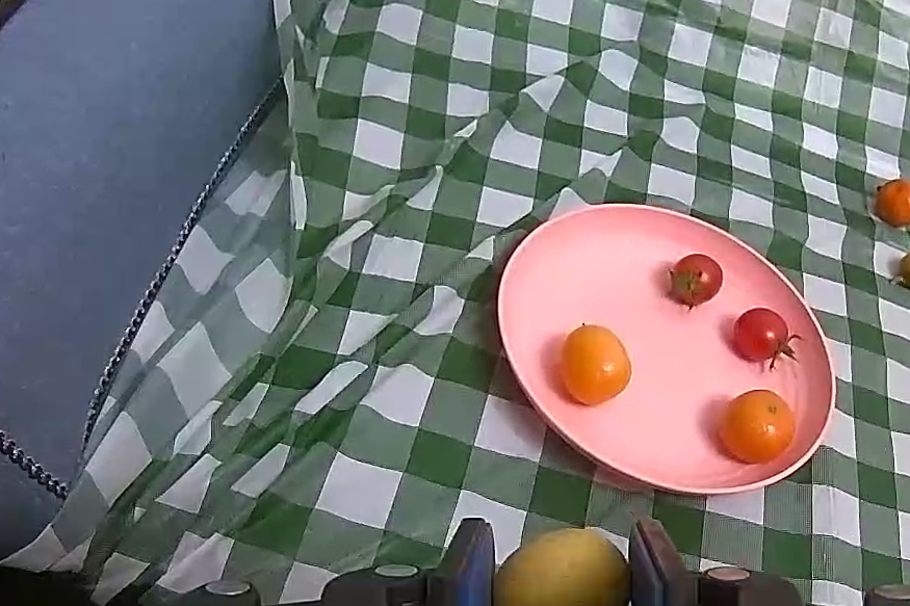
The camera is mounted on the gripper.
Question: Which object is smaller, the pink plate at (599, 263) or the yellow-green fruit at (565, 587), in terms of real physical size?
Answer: yellow-green fruit

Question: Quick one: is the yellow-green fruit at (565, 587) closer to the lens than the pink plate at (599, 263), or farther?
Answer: closer

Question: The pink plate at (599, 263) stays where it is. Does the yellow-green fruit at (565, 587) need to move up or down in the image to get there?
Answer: up

